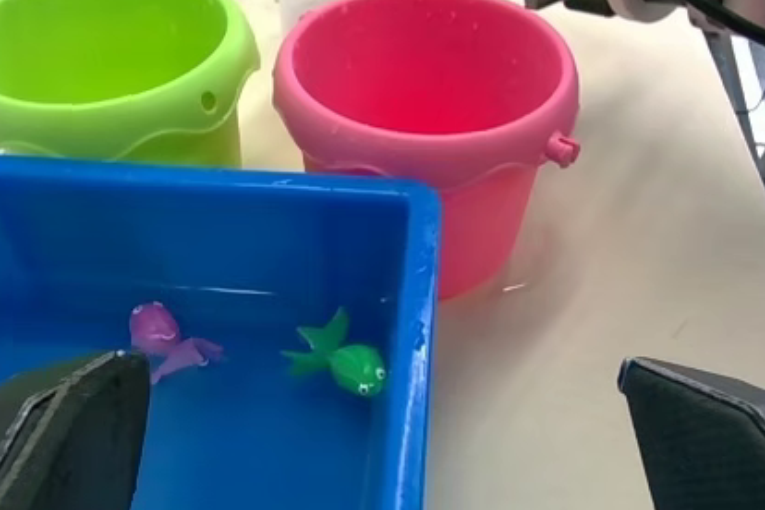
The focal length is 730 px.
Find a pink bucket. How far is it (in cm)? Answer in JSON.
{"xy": [444, 87], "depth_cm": 31.3}
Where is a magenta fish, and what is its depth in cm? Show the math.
Position in the image: (156, 337)
Edges: (161, 305), (184, 366)
Apparent size = √((184 - 161)² + (366 - 305)²) = 65 px
Physical size ≈ 2.4 cm
Distance from the camera = focal length · physical size / apparent size = 730 · 2.4 / 65 = 27.0 cm
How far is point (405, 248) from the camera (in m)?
0.221
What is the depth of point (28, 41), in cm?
30.0
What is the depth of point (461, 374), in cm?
28.2
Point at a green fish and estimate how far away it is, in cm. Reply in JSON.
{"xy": [357, 366], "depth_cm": 24.6}
